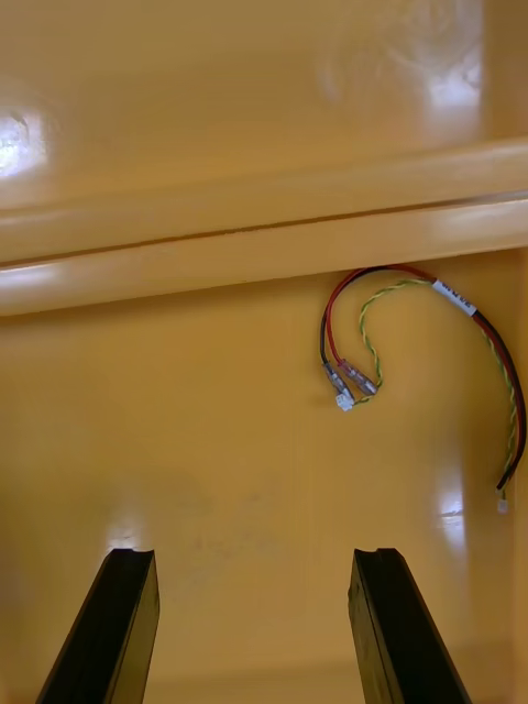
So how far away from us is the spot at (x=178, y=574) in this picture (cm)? about 23.5 centimeters
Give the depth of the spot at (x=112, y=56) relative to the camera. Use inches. about 6.9 inches
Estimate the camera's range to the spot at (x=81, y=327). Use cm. about 20.2 centimeters
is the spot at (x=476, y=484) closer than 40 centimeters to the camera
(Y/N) Y
